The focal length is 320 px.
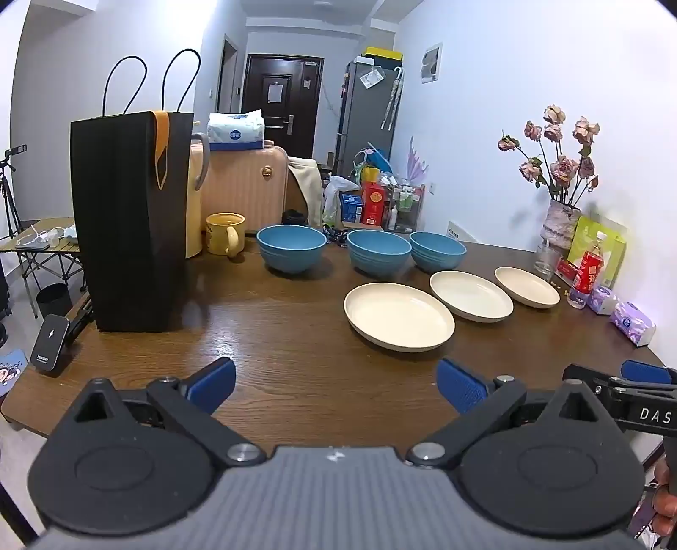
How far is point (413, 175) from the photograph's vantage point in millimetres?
2614

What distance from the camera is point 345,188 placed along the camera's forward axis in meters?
2.620

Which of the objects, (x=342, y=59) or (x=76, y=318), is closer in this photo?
(x=76, y=318)

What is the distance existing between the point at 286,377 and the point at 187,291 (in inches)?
11.74

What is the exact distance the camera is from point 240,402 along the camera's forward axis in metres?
0.380

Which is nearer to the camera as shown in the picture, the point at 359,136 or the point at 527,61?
the point at 527,61

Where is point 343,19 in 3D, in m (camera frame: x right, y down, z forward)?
(0.074, -3.660, 3.234)

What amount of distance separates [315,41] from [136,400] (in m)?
5.103

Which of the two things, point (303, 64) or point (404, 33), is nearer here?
point (404, 33)

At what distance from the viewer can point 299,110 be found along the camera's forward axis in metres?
4.280

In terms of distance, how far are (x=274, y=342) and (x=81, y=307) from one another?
1.308 ft

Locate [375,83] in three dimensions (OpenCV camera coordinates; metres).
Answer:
(0.383, -2.098, 2.821)

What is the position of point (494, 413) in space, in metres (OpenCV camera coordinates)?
(0.043, 0.036, 0.075)

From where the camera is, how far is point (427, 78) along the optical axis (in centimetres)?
222.4

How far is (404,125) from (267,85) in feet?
8.175

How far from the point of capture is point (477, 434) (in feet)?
0.219

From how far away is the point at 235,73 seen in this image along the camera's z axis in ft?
11.357

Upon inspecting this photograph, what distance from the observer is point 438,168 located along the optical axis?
2.160 meters

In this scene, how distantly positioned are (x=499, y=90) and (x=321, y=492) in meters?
1.928

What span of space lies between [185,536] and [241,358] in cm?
44.2

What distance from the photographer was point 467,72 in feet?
5.343

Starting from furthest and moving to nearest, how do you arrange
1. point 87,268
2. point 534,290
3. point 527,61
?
point 527,61 > point 534,290 > point 87,268

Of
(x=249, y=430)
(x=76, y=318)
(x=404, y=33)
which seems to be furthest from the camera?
(x=404, y=33)
